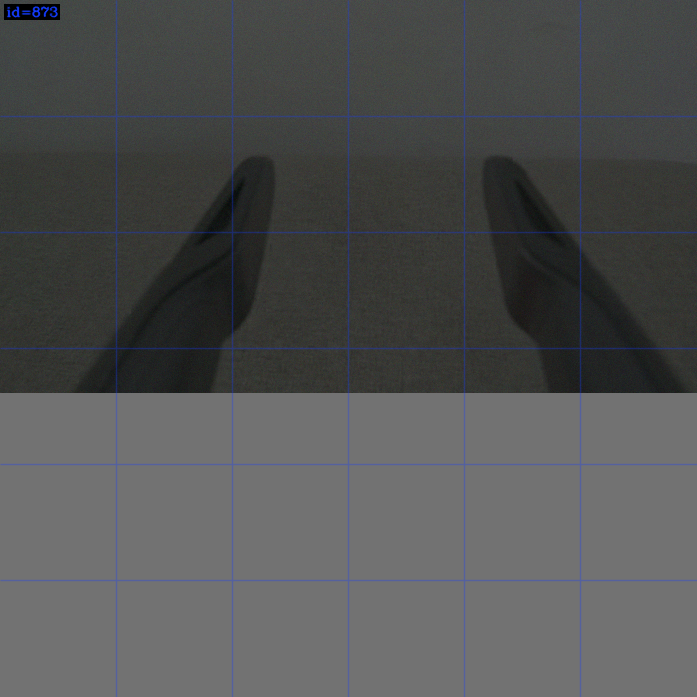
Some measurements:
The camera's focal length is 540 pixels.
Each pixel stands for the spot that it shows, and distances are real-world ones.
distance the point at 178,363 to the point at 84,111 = 71 cm
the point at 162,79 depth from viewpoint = 65 cm
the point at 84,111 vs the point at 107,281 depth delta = 33 cm
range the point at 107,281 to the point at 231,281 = 31 cm
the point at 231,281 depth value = 8 cm
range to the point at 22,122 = 71 cm
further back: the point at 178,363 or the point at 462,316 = The point at 462,316
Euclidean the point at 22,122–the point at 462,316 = 66 cm
